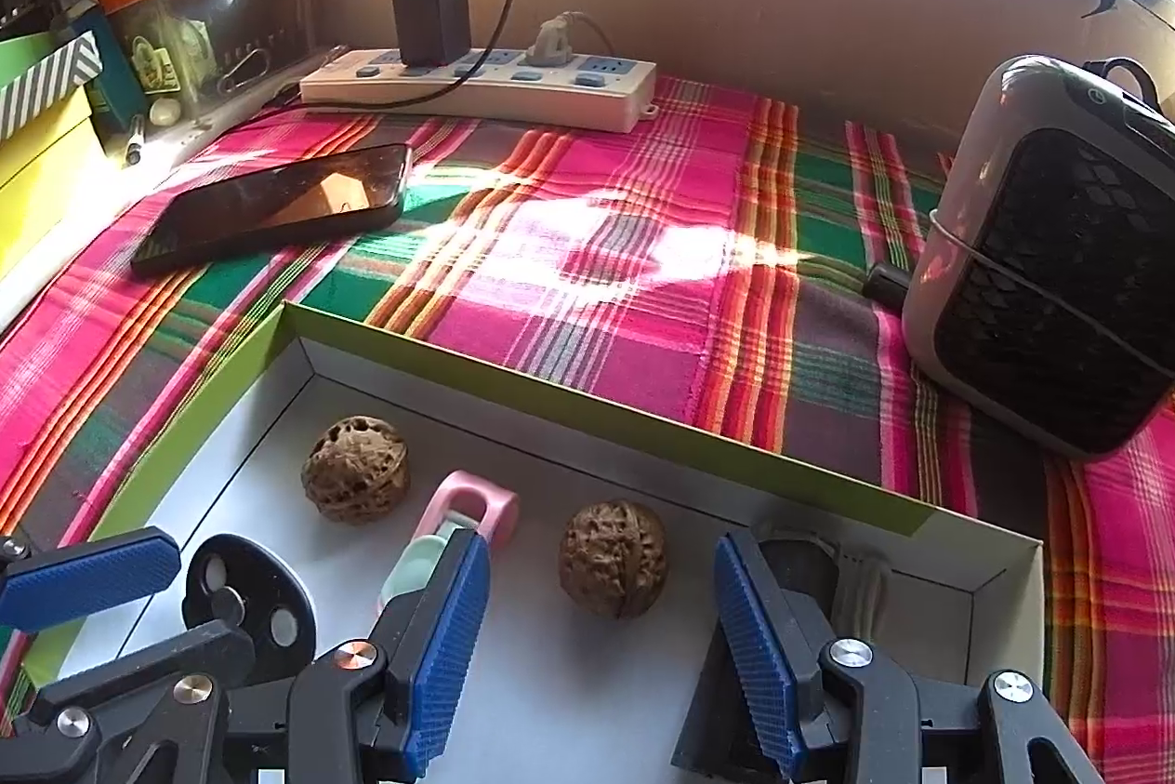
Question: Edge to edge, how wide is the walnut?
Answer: 2.6 cm.

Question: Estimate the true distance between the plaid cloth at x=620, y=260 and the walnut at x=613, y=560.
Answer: 13.7 cm.

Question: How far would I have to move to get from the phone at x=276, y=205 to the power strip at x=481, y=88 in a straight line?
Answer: 14.6 cm.

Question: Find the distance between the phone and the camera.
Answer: 24.6 cm.

